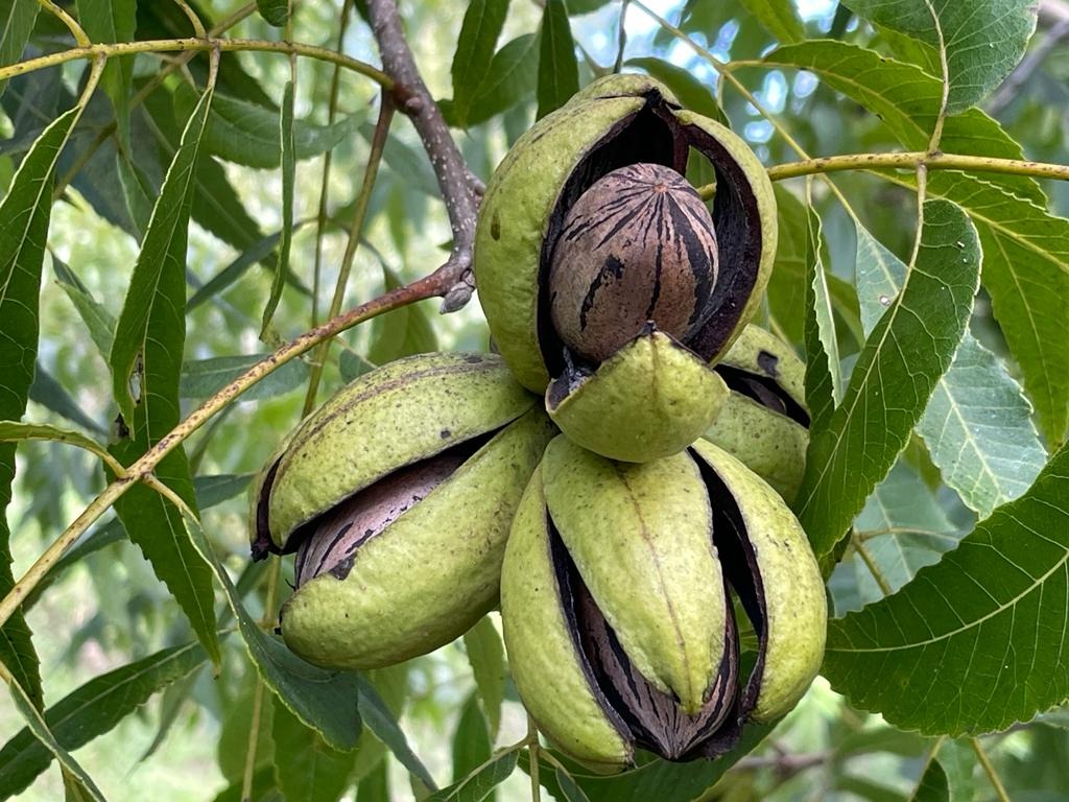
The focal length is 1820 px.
Can you tell how far the green leaf at (161,388) is from the camera? Report lengths in inches.
=> About 10.5 inches
Give the depth of the nut in husk at (622,264) relative to the camera. Report lengths in inches.
=> About 9.4 inches
Estimate depth: the spot at pixel (670,273). Report lengths in inches.
=> About 9.4 inches
What's the camera's distance to the spot at pixel (553,244)? Report lengths in inches.
=> About 9.6 inches
Let me know the depth of the spot at pixel (949,427). Report lengths in inches.
=> About 10.6 inches
How far from the camera would you say the spot at pixel (930,628) is? Report lengths in inches.
=> About 10.0 inches
